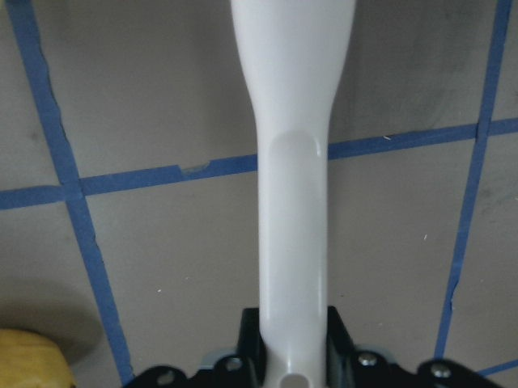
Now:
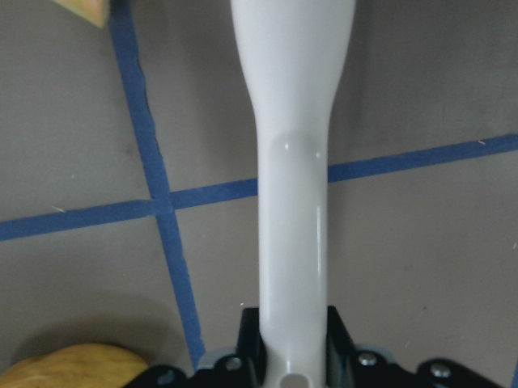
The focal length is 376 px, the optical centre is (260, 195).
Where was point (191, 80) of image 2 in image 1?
[95, 68]
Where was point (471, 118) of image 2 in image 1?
[374, 115]
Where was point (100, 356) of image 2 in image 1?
[9, 340]
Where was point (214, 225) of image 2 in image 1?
[127, 212]
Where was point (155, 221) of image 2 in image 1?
[65, 207]
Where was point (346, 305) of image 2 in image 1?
hidden
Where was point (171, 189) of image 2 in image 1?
[80, 175]
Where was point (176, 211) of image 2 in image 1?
[87, 197]
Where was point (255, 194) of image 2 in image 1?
[166, 182]
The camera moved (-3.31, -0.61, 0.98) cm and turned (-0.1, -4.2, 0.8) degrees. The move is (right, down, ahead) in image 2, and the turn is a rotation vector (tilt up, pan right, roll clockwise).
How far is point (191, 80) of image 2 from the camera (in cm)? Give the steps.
Match in image 1: (95, 68)
Lens distortion: small
With the camera's turn undone = (95, 68) rotated by (0.1, 4.2, -0.8) degrees = (125, 73)
Shift in x = 125 - 191 = -66 px
Pixels from centre = 125 - 260 = -135 px
Depth = (focal length * move right - pixels from centre * move ahead) / shift = (376 * (-3.31) - (-135) * 0.98) / (-66) = (-1244.56 - (-132.3)) / (-66) = -1112.26 / (-66) = 16.9 cm
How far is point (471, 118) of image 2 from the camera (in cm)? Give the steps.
Match in image 1: (374, 115)
Lens distortion: small
With the camera's turn undone = (374, 115) rotated by (0.1, 4.2, -0.8) degrees = (404, 110)
Shift in x = 404 - 471 = -67 px
Pixels from centre = 404 - 260 = 144 px
Depth = (focal length * move right - pixels from centre * move ahead) / shift = (376 * (-3.31) - 144 * 0.98) / (-67) = (-1244.56 - 141.12) / (-67) = -1385.68 / (-67) = 20.7 cm
